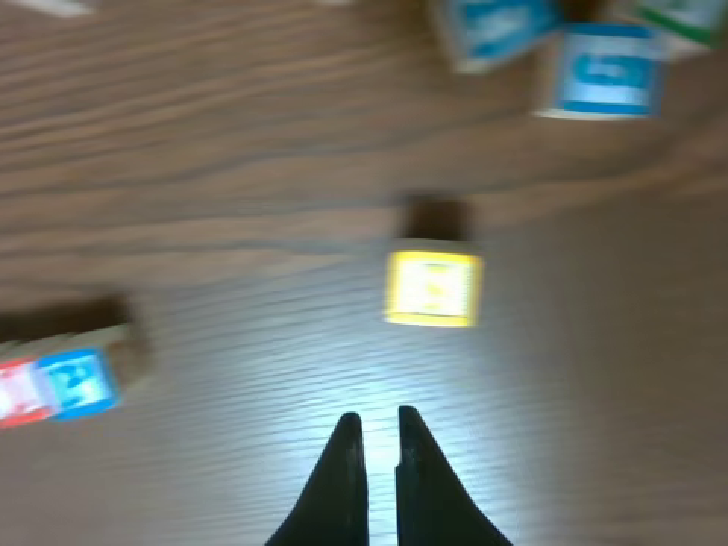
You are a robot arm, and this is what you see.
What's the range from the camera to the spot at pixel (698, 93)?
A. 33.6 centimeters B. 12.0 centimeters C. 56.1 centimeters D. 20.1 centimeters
D

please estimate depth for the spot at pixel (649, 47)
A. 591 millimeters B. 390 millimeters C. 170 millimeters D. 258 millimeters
C

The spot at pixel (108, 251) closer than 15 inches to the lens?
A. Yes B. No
A

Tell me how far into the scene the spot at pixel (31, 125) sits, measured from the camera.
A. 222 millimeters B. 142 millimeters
A

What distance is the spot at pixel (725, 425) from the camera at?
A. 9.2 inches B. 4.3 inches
A

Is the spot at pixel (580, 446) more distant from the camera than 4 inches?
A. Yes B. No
A

